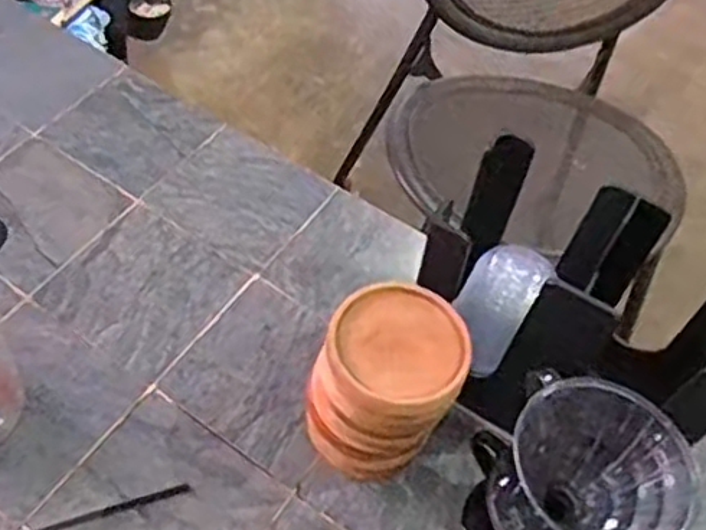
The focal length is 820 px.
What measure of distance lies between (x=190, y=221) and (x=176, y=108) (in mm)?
169

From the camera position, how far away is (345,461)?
0.649 metres

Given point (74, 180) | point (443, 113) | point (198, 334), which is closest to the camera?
point (198, 334)

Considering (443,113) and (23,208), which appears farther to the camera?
(443,113)

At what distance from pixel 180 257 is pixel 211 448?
0.201 metres

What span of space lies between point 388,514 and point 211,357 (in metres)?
0.200

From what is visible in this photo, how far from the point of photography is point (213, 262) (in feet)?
2.604

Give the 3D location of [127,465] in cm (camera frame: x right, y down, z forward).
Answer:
(-18.2, 16.2, 66.3)

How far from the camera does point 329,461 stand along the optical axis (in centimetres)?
65.1

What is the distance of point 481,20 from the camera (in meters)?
1.292

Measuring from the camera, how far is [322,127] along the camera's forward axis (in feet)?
8.018

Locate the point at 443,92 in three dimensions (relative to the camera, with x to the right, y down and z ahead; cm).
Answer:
(14.1, -27.1, 129.7)

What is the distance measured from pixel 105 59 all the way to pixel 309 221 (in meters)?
0.321

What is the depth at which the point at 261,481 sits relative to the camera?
2.197 feet

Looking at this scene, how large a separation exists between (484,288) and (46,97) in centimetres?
54.8

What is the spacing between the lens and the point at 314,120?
2.420 meters

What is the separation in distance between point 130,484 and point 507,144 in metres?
0.401

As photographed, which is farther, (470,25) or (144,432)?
(470,25)

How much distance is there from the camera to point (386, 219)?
2.830 ft

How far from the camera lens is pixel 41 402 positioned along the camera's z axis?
681 mm

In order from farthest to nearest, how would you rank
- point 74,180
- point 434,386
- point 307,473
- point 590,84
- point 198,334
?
point 590,84 → point 74,180 → point 198,334 → point 307,473 → point 434,386

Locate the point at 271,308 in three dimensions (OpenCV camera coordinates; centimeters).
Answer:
(-7.7, 4.1, 77.3)

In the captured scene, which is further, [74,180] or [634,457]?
[74,180]
